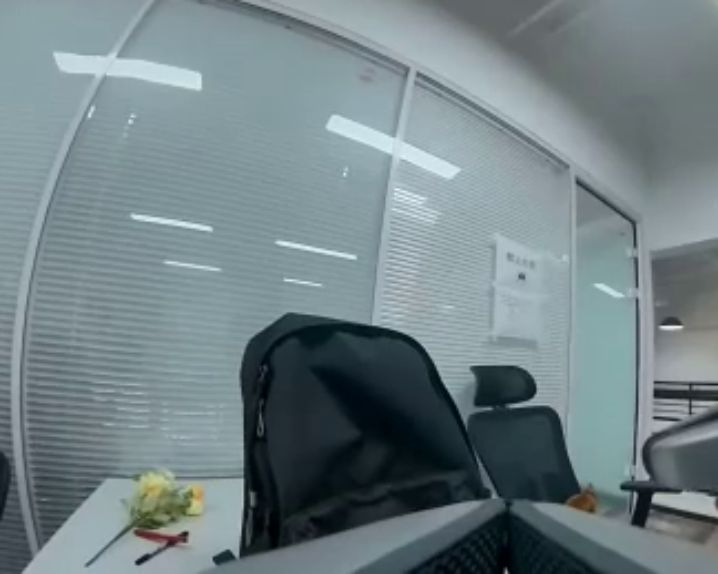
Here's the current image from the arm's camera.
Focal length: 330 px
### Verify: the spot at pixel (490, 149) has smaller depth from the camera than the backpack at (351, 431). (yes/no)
no

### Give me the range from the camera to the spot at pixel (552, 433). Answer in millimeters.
1133 millimeters

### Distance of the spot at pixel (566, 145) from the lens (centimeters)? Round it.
175 centimeters

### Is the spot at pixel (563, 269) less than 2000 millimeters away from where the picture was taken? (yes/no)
yes

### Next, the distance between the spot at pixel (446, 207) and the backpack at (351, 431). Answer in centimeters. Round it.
118 centimeters

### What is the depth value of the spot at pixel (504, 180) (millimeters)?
1522 millimeters

